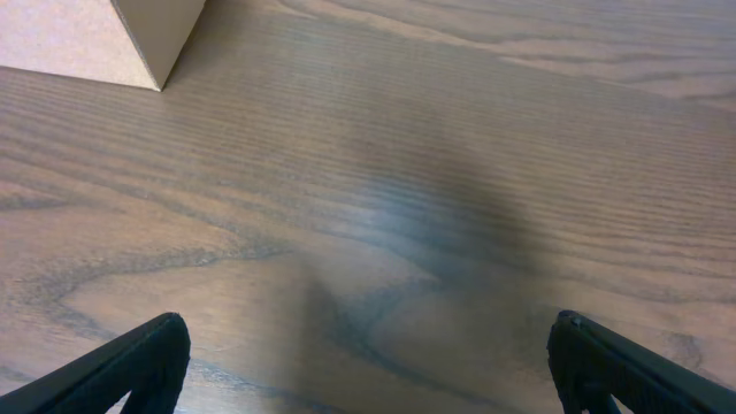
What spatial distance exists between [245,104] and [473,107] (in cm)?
14.8

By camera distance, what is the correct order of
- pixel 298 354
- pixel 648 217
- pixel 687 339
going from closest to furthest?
pixel 298 354
pixel 687 339
pixel 648 217

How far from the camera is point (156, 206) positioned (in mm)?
195

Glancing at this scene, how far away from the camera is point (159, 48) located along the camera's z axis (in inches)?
8.74

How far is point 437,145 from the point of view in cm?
23.2

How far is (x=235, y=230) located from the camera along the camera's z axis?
0.193 meters

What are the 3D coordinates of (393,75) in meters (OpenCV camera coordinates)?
(0.020, -0.089, 0.256)

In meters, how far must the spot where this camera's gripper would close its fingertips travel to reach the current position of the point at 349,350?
0.084

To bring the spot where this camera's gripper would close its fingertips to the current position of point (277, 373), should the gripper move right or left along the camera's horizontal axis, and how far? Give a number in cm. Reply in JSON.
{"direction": "left", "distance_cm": 3.8}

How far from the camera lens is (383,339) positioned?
0.577 ft

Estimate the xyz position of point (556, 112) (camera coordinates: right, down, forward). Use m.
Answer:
(0.132, -0.064, 0.256)

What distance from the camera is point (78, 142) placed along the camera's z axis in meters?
0.207

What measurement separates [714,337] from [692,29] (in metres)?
0.273

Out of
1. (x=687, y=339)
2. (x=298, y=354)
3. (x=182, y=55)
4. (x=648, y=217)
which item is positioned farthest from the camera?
(x=182, y=55)

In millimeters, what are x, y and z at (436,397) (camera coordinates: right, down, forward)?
(32, 86, 167)

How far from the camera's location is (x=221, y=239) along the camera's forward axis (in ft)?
0.624

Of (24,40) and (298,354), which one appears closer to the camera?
(298,354)

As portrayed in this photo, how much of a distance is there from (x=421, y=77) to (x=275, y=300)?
0.176 m

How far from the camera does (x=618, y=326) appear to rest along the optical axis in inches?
7.47

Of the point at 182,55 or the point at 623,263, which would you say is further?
the point at 182,55

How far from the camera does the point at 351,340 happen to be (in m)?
0.174

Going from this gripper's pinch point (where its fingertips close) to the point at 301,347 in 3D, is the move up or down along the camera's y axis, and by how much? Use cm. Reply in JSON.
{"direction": "down", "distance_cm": 3.0}

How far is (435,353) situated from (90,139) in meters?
0.219

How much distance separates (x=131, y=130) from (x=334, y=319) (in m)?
0.159

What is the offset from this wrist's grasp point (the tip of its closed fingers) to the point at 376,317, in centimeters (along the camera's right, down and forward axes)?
(0.6, 1.9, 8.5)

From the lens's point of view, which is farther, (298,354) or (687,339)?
(687,339)
